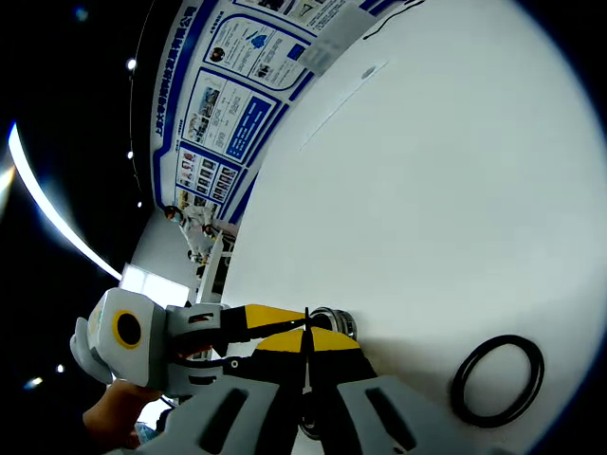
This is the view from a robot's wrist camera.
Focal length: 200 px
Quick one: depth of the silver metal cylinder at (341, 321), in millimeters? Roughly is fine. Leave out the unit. 127
